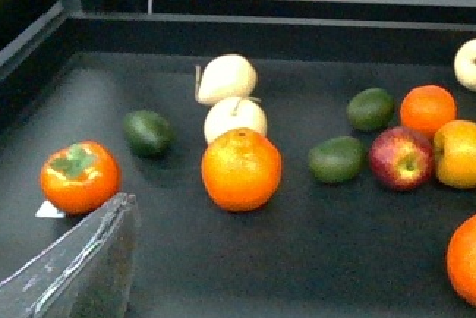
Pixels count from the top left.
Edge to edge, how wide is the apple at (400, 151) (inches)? 3.2 in
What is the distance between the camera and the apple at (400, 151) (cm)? 72.1 cm
